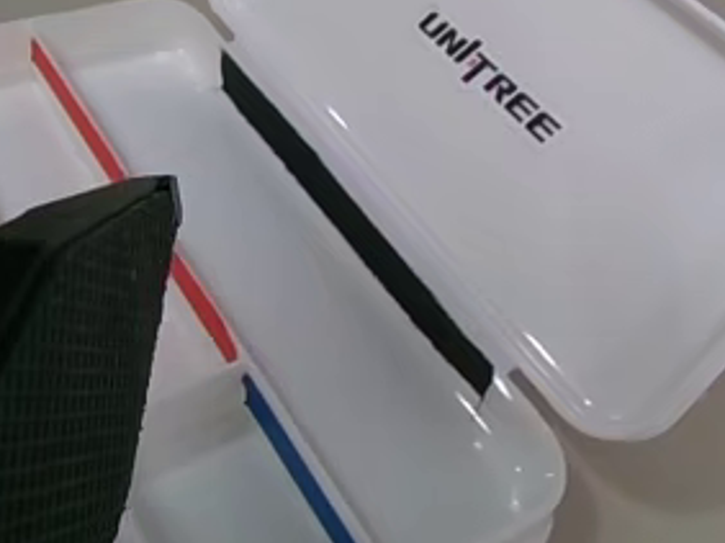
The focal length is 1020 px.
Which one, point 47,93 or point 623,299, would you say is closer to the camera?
point 623,299

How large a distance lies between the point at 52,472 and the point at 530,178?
0.17 metres

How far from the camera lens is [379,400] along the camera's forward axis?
23.7 cm

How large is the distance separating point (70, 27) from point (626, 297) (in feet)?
0.61

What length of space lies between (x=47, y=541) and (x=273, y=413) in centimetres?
15.8

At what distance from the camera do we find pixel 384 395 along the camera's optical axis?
238mm

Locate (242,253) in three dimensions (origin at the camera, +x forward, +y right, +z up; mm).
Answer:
(263, -30, 5)

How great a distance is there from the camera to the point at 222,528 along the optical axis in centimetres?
21.3

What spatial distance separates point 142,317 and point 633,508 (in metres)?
0.16

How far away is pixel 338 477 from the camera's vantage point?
0.22m

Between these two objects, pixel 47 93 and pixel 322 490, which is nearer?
pixel 322 490

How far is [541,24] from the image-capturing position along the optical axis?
23.2 centimetres

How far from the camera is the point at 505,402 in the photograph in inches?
9.19

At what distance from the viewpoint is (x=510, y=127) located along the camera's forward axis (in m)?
0.24

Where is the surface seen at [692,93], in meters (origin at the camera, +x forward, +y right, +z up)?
(0.208, 0.070, 0.037)

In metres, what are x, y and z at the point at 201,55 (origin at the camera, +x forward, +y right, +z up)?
(0.320, -0.051, 0.069)

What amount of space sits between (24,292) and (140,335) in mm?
21

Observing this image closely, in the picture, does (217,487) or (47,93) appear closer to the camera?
(217,487)

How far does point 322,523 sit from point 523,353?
0.06m

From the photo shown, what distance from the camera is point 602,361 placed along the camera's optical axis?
0.722 ft

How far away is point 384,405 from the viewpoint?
237 millimetres
